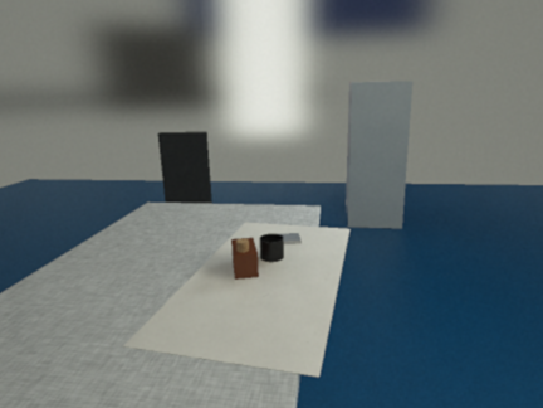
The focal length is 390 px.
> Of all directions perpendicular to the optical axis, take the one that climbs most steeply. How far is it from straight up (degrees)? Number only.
17
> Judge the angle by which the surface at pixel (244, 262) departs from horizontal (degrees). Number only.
90
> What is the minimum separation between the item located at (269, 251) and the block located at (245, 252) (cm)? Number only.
1.5
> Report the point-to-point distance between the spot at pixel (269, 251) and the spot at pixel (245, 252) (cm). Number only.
9.1
